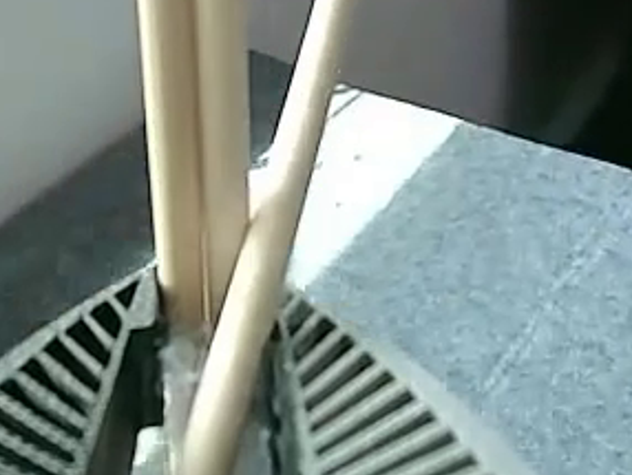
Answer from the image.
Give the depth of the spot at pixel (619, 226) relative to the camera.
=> 0.586 m
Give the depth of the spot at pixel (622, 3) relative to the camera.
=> 1.596 m
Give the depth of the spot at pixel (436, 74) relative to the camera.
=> 1.164 m
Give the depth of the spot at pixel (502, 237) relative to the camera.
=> 0.585 m
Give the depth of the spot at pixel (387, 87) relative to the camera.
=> 1.050 m
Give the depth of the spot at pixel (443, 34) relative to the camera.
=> 1.142 m
